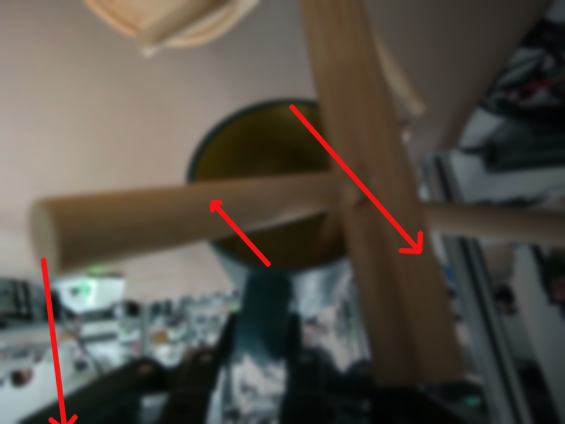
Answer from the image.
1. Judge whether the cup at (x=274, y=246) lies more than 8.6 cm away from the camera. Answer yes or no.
yes
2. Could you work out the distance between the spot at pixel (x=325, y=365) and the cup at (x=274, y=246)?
Straight line: 5.3 cm.
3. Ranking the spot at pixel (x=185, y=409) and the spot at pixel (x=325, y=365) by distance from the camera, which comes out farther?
Looks like the spot at pixel (x=325, y=365).
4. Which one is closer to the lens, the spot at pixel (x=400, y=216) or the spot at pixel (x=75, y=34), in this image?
The spot at pixel (x=400, y=216) is closer to the camera.
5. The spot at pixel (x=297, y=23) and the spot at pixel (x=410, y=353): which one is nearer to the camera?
The spot at pixel (x=410, y=353) is closest.
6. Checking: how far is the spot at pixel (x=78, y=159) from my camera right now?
Its depth is about 48.0 cm.
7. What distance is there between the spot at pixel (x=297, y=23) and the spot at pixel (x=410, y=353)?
Looks like 32.2 cm.
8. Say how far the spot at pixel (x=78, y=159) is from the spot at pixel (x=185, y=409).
It comes to 49.4 cm.
